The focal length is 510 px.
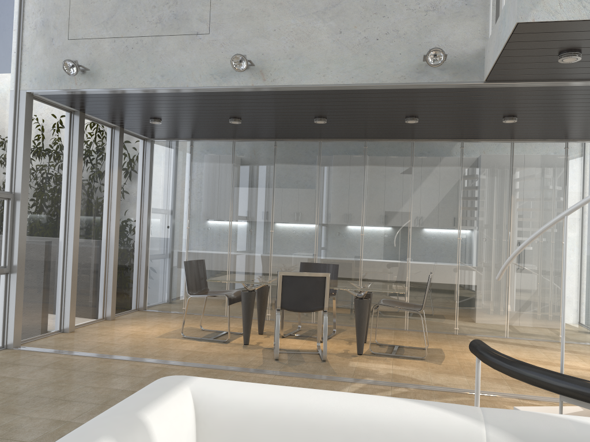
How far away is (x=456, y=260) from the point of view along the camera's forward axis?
7042mm

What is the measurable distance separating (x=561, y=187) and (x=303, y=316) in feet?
12.9

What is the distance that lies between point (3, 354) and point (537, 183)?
6.68 m

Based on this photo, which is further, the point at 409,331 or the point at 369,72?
the point at 409,331

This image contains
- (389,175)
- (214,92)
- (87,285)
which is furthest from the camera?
(389,175)

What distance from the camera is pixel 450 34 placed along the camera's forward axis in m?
4.49

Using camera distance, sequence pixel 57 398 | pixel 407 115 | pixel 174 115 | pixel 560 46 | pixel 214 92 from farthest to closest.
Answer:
pixel 174 115 > pixel 407 115 > pixel 214 92 > pixel 57 398 > pixel 560 46

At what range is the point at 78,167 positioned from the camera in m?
6.23

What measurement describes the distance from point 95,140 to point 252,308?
312cm

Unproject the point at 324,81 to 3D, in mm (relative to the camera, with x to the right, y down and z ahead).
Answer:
(273, -1287, 4707)

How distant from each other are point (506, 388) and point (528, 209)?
312 centimetres

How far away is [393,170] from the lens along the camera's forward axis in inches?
287

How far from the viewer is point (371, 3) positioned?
464 centimetres

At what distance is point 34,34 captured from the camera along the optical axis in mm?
5334

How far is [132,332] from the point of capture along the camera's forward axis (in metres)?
6.35

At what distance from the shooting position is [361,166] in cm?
734

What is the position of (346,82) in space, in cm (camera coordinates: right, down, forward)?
(47, -126, 466)

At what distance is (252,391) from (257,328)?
5.02m

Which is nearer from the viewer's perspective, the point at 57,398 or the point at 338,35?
the point at 57,398

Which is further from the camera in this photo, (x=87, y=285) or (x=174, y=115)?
(x=87, y=285)

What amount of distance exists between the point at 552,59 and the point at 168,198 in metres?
5.74

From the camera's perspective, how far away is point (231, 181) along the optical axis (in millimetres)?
7783

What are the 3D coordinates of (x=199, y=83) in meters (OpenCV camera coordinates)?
(-0.92, -1.34, 4.95)
